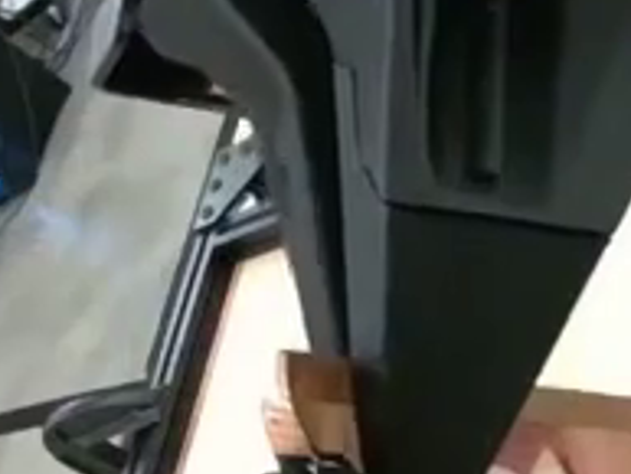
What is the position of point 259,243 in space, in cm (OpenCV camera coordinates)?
(-3.3, 0.5, 61.0)

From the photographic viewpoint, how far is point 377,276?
0.115 m

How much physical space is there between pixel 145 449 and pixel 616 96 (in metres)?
0.478

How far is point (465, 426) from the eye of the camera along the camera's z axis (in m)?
0.118

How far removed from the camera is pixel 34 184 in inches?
142.52

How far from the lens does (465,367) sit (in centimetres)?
11.7

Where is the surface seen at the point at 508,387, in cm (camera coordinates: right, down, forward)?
(2.1, 1.7, 11.9)

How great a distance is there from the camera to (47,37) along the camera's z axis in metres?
4.026

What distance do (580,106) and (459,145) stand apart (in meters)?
0.015

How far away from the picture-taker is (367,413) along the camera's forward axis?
0.115 metres

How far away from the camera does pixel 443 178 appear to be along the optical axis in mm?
115

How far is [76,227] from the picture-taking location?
312.5 centimetres

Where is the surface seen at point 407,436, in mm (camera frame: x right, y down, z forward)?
(10, 22, 116)

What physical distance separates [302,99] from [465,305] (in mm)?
32

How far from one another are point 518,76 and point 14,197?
12.063 feet

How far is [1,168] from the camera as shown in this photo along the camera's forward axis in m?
3.571
